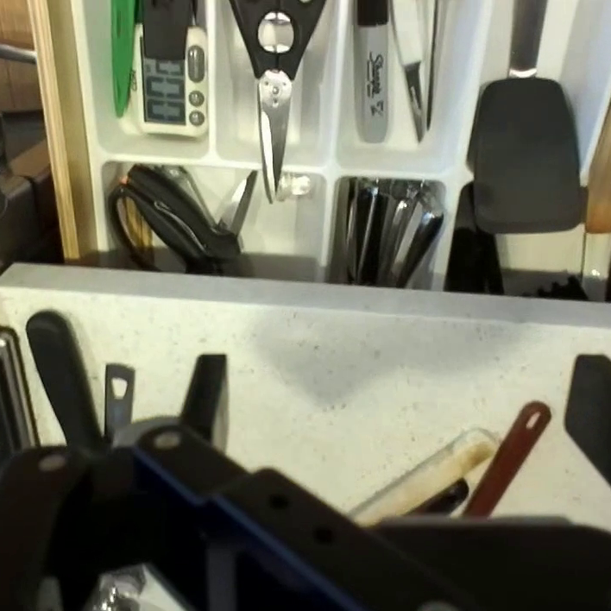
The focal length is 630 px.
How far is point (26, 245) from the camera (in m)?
0.480
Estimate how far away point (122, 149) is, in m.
0.502
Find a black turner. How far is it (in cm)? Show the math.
Position in the image: (523, 158)
Edge pixels: (512, 37), (531, 232)
Size in pixels = √((531 - 512)² + (232 - 37)²) = 196 px
Actual size ≈ 15.4 cm
Distance = focal length · actual size / size in pixels = 630 · 15.4 / 196 = 49.5 cm
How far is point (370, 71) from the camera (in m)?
0.494
